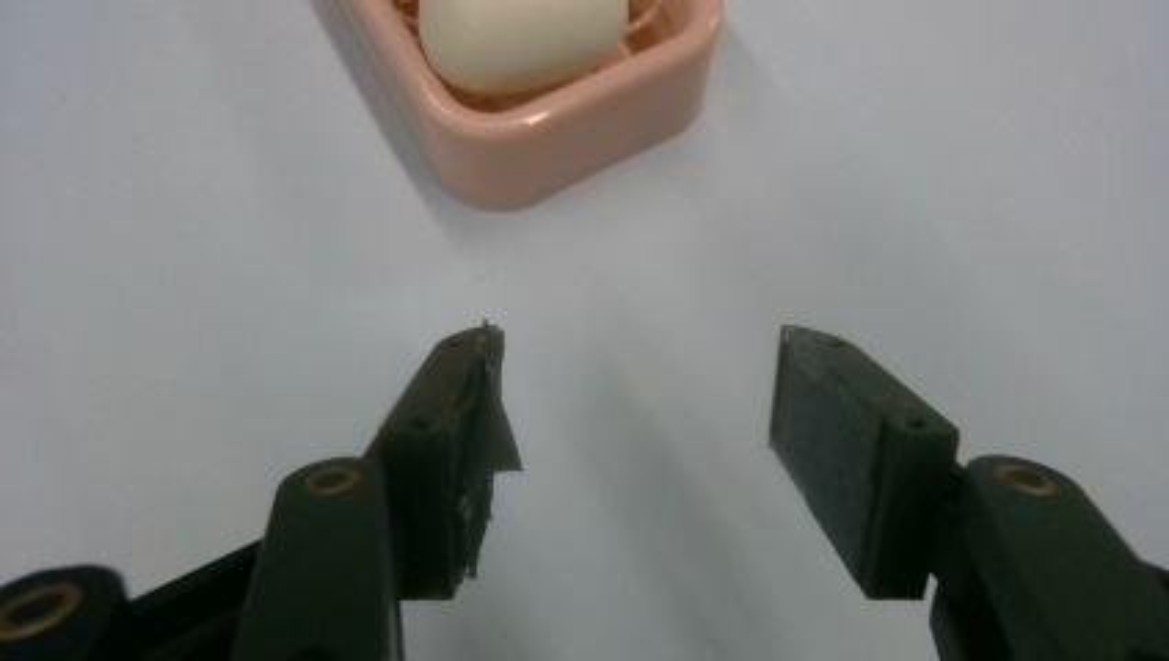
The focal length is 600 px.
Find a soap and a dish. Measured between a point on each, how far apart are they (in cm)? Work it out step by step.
Soap: pixel (516, 42), depth ≈ 13.8 cm
Dish: pixel (580, 117), depth ≈ 14.9 cm
Gap across the image ≈ 2.0 cm
Depth gap = 14.9 - 13.8 = 1.1 cm
Distance = sqrt(gap across the image^2 + depth gap^2) = sqrt(2.0^2 + 1.1^2) = 2.3 cm
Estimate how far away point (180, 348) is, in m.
0.15
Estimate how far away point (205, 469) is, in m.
0.15
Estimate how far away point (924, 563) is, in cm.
7.2
